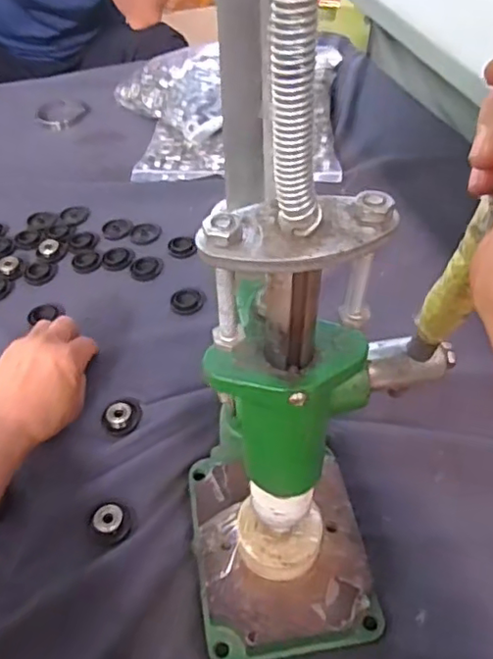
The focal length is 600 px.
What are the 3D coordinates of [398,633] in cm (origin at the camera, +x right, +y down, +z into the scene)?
(10.0, 20.1, 40.7)

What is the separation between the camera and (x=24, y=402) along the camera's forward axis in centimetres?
46.5

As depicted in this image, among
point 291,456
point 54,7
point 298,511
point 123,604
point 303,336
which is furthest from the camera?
point 54,7

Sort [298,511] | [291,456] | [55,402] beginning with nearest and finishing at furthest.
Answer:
[291,456] < [298,511] < [55,402]

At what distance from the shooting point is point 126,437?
0.510m

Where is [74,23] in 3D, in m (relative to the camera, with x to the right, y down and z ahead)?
(-0.350, -0.624, 1.187)

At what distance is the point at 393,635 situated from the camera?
1.331 ft

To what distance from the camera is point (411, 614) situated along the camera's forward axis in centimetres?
41.6

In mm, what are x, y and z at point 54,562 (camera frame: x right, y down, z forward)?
(-141, 171, 441)

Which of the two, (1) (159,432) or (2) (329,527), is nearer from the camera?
(2) (329,527)

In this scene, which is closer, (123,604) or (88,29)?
(123,604)

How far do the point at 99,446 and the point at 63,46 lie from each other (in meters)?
1.016

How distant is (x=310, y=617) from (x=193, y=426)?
0.179m

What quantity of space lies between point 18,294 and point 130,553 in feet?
1.037

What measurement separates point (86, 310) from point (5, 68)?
2.852 feet

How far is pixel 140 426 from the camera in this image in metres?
0.516

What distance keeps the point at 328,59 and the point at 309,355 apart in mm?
662

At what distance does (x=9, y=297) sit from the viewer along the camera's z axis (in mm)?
626

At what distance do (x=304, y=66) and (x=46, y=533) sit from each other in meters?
0.409

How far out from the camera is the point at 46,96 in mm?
902

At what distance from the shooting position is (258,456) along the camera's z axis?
0.323 m

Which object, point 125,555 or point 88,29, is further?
point 88,29

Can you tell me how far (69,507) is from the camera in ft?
1.547
